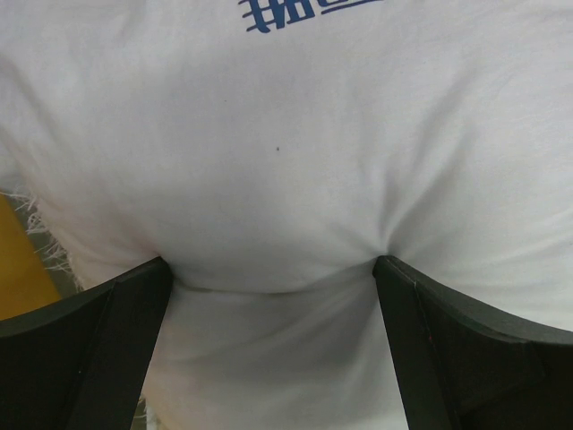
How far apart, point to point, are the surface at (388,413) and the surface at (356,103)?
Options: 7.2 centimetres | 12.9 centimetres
12.9 centimetres
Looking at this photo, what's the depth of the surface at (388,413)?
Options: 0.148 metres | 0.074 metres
0.148 metres
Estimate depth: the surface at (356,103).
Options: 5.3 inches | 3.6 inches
5.3 inches
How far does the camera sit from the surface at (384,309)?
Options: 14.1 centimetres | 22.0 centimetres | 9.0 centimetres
14.1 centimetres
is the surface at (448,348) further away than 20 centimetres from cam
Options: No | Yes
No
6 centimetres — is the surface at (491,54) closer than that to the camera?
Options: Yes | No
No
